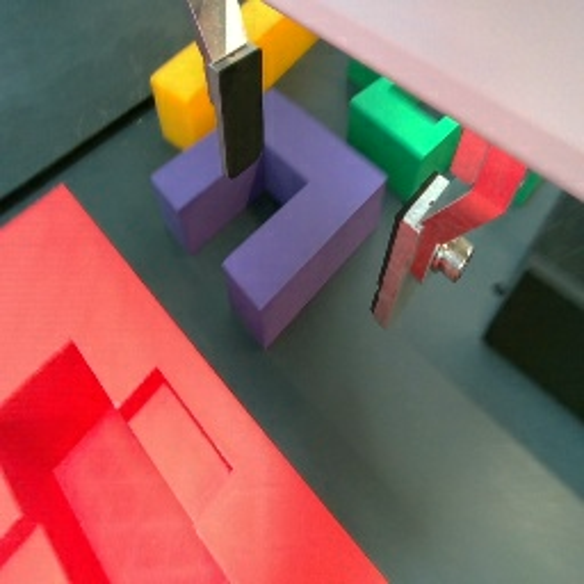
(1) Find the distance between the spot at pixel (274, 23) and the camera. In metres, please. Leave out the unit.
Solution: 0.278
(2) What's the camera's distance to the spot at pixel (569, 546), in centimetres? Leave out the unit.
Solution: 15.1
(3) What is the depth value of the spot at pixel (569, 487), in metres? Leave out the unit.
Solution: 0.161
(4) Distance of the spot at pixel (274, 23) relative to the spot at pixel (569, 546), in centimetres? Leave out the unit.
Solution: 30.0
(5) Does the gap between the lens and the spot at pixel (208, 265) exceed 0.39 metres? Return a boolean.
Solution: false
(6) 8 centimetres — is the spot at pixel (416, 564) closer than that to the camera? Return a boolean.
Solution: false
